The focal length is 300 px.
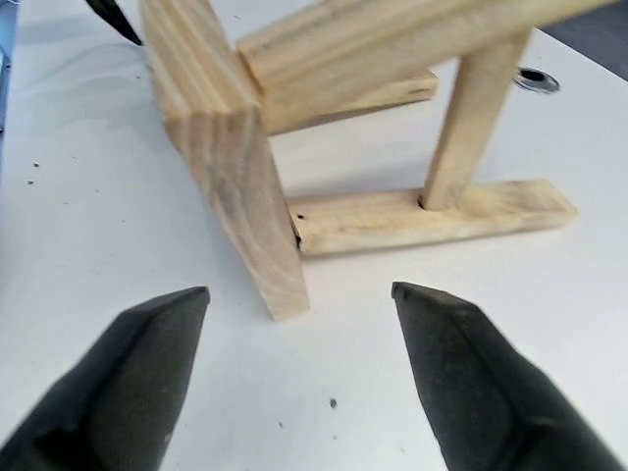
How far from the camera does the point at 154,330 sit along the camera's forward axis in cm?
6.9

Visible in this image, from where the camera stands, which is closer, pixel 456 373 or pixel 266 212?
pixel 456 373

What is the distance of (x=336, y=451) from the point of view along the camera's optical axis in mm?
144

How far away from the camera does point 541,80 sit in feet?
1.069

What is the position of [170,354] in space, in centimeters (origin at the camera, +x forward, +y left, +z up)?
(7.6, 3.6, -2.4)

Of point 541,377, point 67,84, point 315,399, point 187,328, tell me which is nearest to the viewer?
point 541,377

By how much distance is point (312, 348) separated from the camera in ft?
0.556

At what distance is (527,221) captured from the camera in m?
0.206

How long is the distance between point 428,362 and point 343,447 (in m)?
0.093

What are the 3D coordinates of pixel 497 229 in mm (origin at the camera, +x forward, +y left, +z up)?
(205, -129, 22)

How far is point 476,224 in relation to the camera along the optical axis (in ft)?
0.659

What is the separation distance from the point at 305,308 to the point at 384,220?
0.079 meters

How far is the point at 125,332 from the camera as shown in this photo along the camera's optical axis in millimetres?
65

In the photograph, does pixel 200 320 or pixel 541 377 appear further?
pixel 200 320

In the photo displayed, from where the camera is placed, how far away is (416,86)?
291mm

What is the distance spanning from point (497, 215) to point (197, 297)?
0.657ft

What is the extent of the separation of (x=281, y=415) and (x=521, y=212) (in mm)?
203
